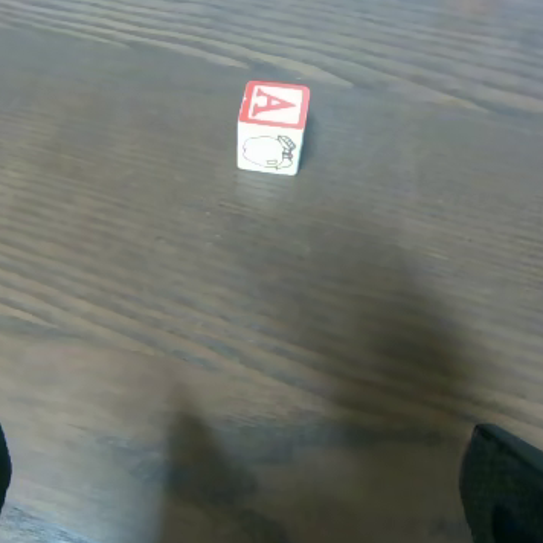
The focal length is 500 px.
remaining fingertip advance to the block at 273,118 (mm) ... 162
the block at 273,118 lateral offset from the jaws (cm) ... 2 to the right
